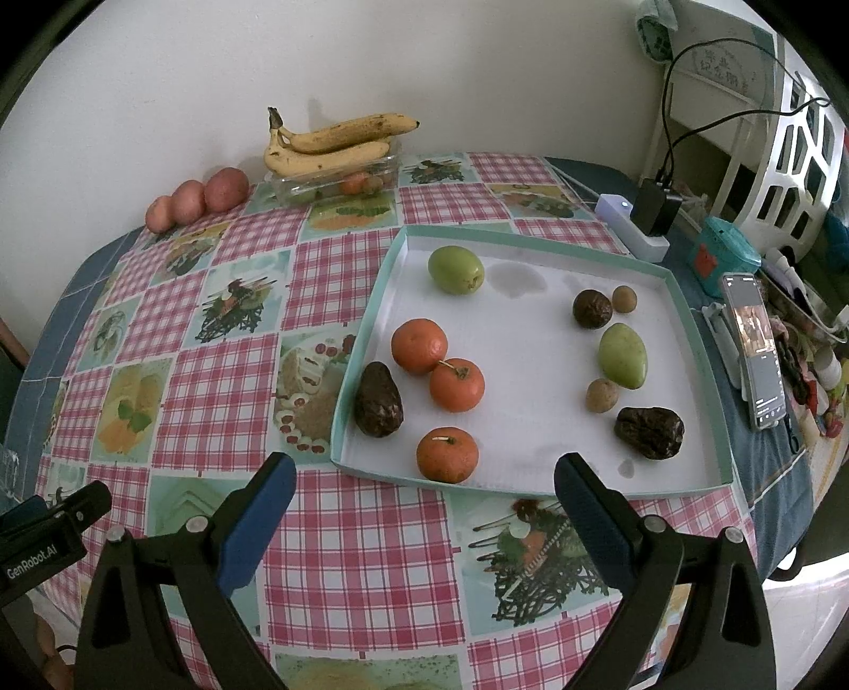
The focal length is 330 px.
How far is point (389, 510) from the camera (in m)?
0.189
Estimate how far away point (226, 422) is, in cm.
22.3
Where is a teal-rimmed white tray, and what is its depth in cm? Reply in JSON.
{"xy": [695, 340], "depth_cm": 22.4}
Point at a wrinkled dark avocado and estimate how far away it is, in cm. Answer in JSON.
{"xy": [650, 431], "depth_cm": 18.1}
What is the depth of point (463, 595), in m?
0.157
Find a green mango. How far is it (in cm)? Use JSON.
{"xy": [624, 354], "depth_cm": 20.7}
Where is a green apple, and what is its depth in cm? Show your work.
Location: (455, 269)
Edge pixels: (428, 270), (484, 270)
Apparent span = 484 − 428 = 56 px
Physical span ≈ 4.7 cm
Distance from the camera = focal length × physical span / apparent span = 330 × 4.7 / 56 = 27.7 cm
